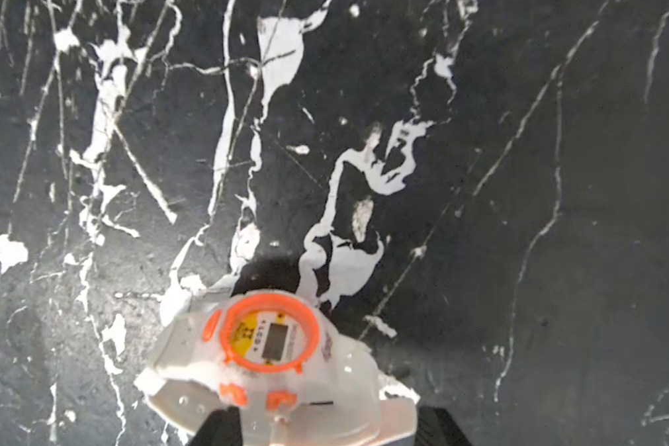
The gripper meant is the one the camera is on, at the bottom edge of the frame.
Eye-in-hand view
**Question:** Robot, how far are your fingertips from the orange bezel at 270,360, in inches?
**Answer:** That's about 0.9 in.

